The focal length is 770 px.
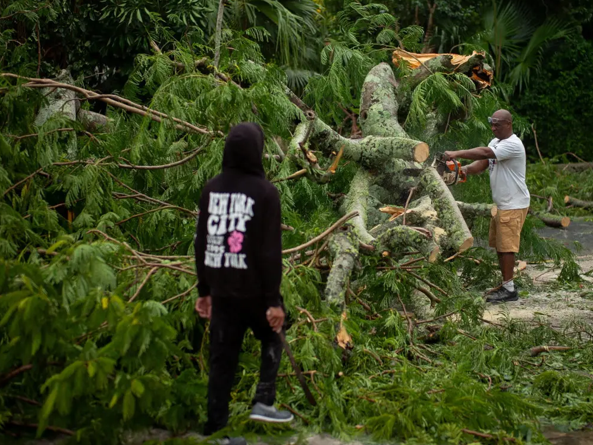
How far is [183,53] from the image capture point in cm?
594

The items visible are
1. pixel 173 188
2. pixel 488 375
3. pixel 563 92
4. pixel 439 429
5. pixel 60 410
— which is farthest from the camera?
pixel 563 92

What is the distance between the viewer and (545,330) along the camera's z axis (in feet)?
18.0

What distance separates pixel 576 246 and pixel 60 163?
5491mm

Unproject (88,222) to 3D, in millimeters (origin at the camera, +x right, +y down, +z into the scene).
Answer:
(-1319, 2, 4889)

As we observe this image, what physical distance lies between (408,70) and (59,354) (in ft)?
15.7

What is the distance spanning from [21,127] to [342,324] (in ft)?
8.34

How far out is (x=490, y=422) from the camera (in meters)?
3.99

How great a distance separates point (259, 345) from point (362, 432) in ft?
2.92

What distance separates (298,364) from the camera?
14.3 ft

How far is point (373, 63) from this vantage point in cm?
731

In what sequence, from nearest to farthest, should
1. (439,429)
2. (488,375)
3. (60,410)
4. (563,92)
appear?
(60,410) → (439,429) → (488,375) → (563,92)

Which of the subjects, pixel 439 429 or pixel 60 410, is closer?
pixel 60 410

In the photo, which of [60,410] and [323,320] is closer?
[60,410]

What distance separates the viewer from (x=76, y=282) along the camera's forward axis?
3.82m

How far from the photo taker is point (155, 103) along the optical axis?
5.49 m

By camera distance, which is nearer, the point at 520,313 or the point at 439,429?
the point at 439,429

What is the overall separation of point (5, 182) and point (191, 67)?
183 cm

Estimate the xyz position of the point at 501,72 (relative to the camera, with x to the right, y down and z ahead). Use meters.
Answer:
(3.87, -2.82, 14.38)

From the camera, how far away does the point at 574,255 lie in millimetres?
7513

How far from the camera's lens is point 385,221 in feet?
20.4

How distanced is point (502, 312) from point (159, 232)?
8.52 feet

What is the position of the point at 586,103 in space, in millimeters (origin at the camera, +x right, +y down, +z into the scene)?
(5528, -2260, 14504)
